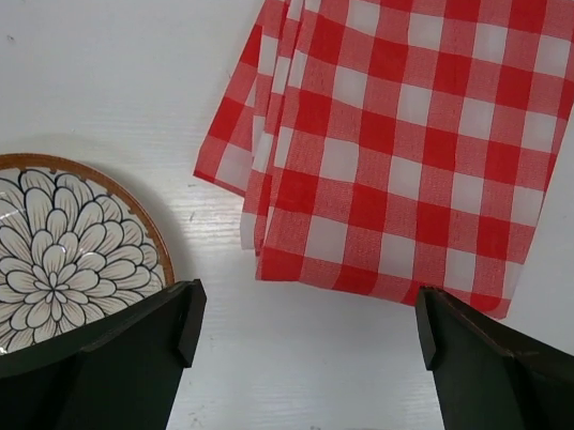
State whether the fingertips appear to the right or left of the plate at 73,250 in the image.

right

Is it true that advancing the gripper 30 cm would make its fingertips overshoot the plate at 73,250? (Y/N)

Y

